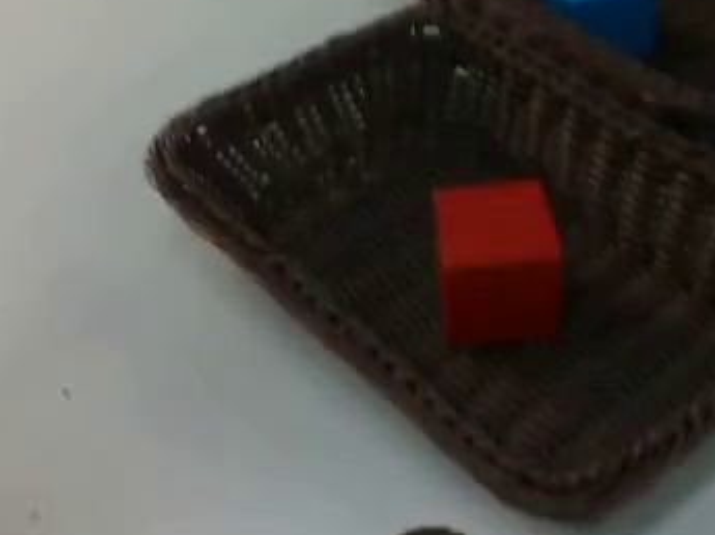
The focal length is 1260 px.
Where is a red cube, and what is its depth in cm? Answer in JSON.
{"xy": [500, 249], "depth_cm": 51.8}
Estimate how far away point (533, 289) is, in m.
0.527
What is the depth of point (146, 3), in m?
0.788
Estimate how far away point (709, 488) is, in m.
0.504
